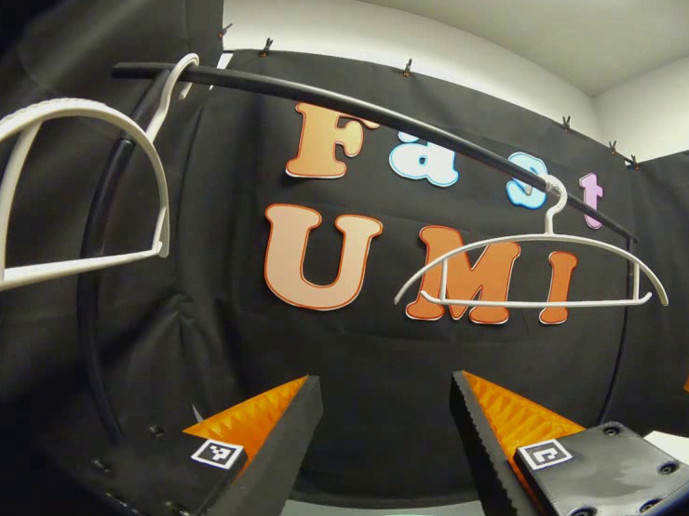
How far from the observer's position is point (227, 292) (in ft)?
2.704

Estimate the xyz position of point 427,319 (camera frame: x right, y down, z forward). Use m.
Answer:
(0.227, 0.197, 0.788)

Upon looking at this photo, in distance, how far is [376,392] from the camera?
77.8 cm

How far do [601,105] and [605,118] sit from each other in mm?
189

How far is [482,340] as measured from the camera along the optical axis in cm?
79.2

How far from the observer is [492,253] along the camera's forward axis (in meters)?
0.827

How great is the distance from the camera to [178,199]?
2.499 ft

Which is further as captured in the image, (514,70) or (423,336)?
(514,70)

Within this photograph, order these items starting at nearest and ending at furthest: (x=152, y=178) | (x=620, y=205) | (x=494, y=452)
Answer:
(x=494, y=452) < (x=152, y=178) < (x=620, y=205)

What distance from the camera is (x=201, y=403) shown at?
75.8 cm

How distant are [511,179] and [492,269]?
1.256 ft

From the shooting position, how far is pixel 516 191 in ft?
2.900

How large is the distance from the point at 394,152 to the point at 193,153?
0.637 meters

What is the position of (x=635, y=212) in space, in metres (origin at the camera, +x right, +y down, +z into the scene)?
(1.462, -0.246, 0.952)

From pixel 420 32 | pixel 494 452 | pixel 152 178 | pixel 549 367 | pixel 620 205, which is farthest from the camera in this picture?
pixel 420 32

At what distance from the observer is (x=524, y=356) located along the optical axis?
0.783 meters

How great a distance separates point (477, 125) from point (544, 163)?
331 mm

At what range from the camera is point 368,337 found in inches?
31.00

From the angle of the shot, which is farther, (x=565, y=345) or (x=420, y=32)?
(x=420, y=32)

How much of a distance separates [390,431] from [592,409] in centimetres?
76.4

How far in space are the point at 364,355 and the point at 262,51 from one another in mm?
1286

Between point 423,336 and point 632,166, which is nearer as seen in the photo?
point 423,336

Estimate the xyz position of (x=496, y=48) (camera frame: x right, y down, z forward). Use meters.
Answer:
(1.105, -1.855, 1.529)
